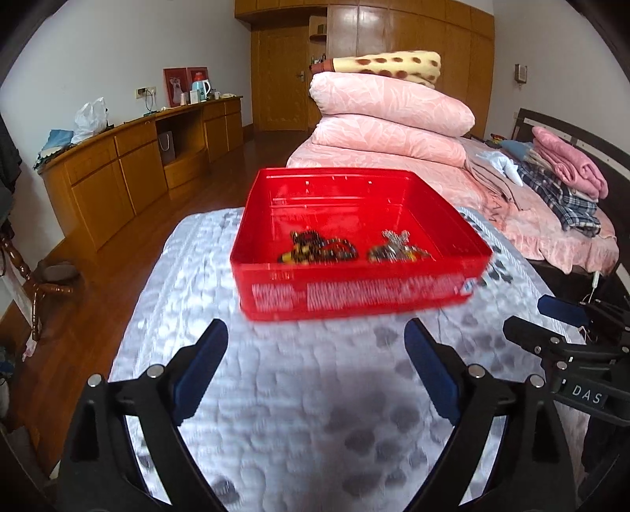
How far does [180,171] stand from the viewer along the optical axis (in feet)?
5.170

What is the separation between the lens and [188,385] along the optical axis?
2.64 inches

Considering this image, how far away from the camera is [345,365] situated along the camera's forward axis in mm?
186

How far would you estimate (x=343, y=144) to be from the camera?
85.7cm

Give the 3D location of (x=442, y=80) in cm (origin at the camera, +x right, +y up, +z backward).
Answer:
(168.8, 239.1, -225.7)

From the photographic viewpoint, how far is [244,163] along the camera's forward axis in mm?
2074

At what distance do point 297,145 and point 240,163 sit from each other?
86.8 cm

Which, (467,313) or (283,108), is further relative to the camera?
(283,108)

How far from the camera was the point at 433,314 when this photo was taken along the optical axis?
22.4cm

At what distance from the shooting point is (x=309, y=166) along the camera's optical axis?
0.735m

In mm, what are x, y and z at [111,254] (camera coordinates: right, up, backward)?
(-1158, 27, -1007)

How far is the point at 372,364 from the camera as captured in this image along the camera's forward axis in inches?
7.32

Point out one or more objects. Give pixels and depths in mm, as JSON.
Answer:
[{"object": "box", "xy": [354, 292], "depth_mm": 198}, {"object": "quilt", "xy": [307, 394], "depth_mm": 166}]

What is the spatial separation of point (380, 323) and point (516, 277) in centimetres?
23.9

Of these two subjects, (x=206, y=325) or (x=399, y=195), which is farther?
(x=399, y=195)

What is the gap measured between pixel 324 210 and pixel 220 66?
3.311 m

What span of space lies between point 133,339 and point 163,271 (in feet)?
0.335

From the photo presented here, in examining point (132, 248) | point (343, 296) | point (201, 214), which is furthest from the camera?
point (132, 248)
